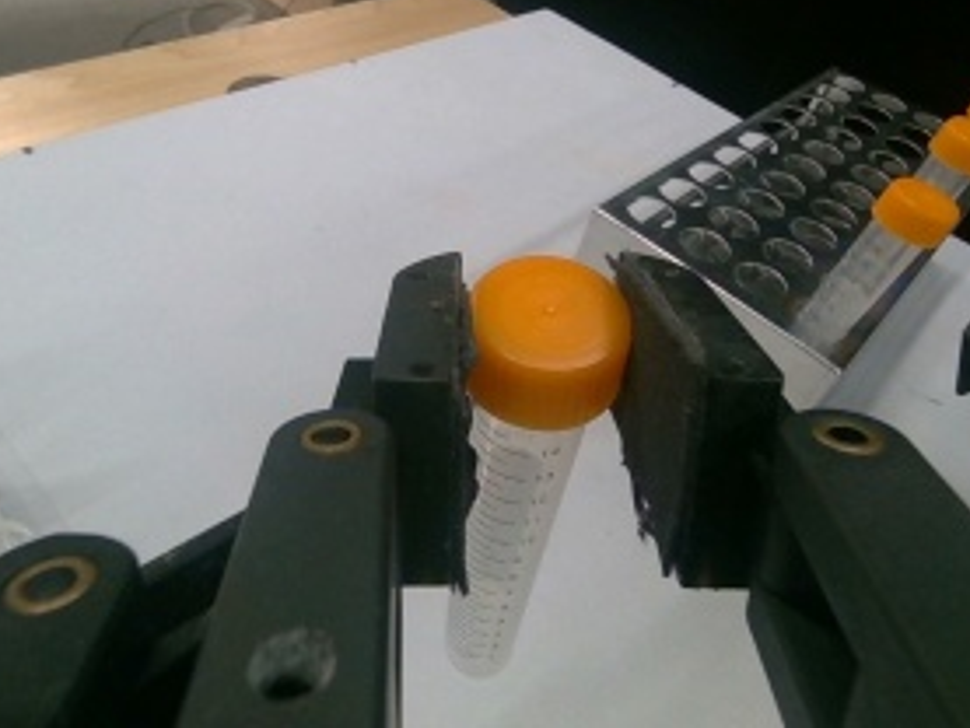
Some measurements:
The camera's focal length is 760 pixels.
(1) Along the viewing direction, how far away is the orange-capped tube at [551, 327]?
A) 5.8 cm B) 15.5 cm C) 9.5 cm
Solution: C
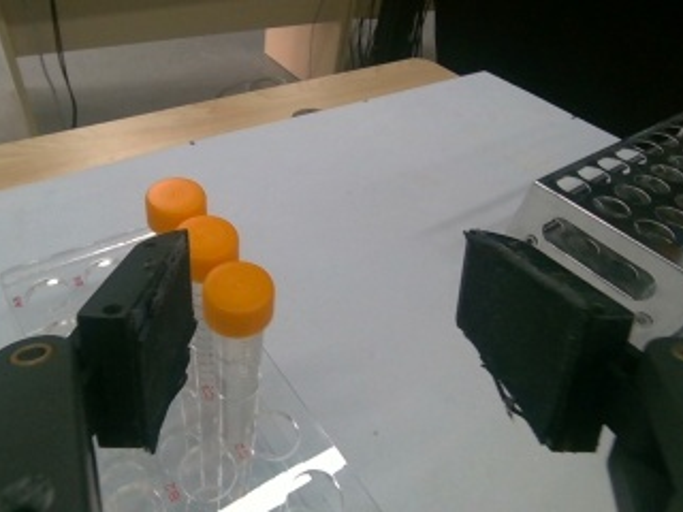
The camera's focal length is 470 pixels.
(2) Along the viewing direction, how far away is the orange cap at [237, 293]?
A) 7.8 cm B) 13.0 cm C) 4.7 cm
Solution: B
